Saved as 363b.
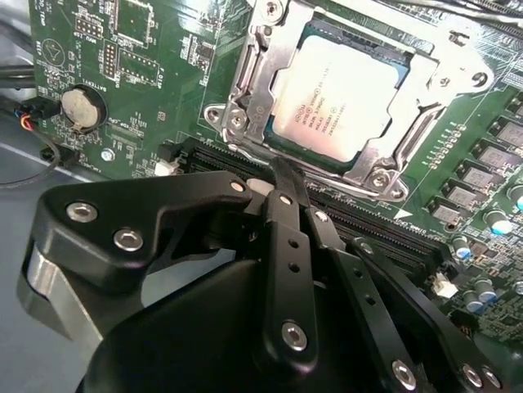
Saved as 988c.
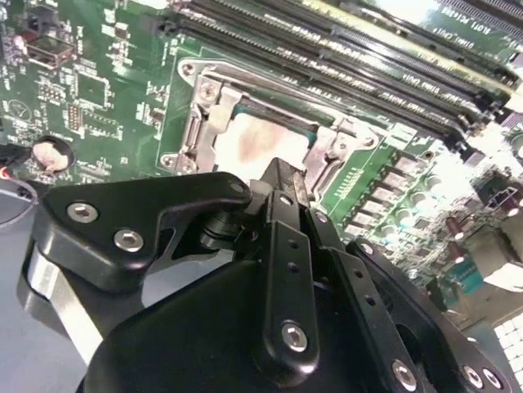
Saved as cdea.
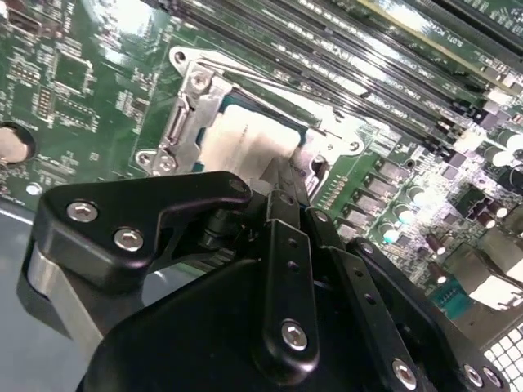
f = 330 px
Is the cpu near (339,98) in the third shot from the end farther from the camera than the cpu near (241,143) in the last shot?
No.
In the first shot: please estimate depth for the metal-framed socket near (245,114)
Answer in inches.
5.7 in.
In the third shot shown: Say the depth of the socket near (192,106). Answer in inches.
6.2 in.
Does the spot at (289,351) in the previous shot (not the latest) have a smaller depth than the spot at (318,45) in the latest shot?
Yes.
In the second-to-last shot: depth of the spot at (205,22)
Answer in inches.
5.3 in.
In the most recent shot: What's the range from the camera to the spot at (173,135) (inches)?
6.4 in.
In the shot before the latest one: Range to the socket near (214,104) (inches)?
6.1 in.
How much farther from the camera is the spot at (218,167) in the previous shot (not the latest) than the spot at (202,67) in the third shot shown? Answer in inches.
1.2 in.
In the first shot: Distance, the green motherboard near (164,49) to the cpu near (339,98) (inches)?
3.2 in.
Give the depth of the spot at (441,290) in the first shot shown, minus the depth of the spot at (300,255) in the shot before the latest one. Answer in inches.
2.5 in.
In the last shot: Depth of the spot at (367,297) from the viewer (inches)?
3.5 in.
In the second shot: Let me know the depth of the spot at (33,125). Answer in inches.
7.2 in.
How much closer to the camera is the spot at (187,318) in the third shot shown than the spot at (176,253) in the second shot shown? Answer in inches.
1.5 in.
